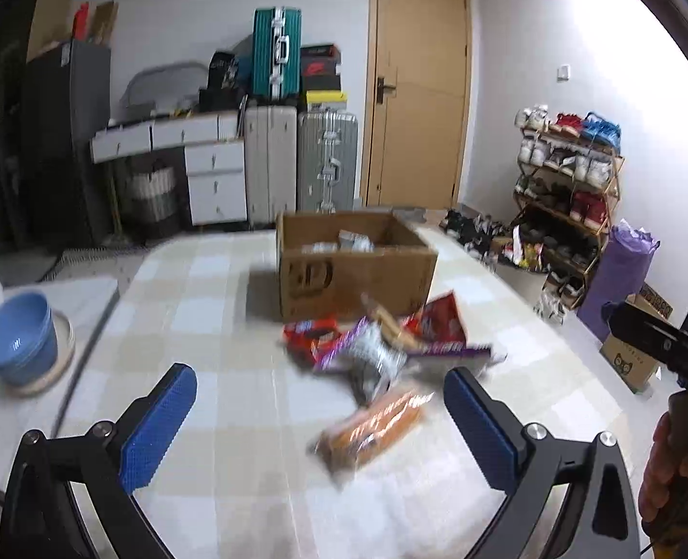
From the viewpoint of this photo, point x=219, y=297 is 0.47 m away.
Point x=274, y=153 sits 1.67 m from the camera.
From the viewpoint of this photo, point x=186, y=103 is 1.58 m away.
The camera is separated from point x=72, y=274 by 1.32 m.
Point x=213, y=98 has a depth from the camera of 1.40 m.
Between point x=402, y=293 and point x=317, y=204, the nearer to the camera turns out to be point x=402, y=293.
